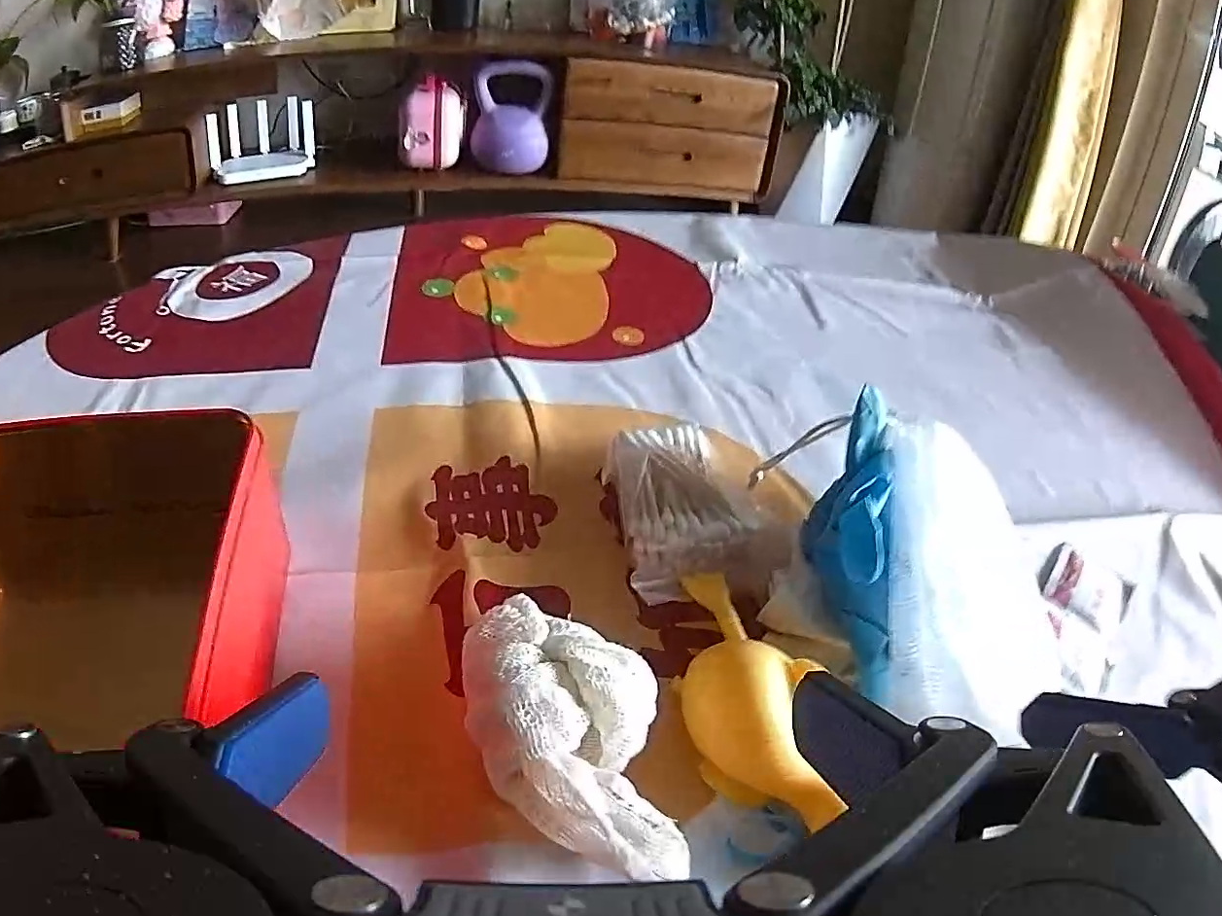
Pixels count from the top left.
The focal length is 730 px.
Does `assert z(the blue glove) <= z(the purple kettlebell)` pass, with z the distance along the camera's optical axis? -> yes
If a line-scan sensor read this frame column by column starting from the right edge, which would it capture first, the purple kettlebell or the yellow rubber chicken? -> the yellow rubber chicken
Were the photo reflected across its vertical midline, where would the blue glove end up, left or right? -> left
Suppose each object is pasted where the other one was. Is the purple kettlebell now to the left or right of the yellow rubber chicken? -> right
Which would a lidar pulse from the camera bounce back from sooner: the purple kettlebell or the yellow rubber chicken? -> the yellow rubber chicken
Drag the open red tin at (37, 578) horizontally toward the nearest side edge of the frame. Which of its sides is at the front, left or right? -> left
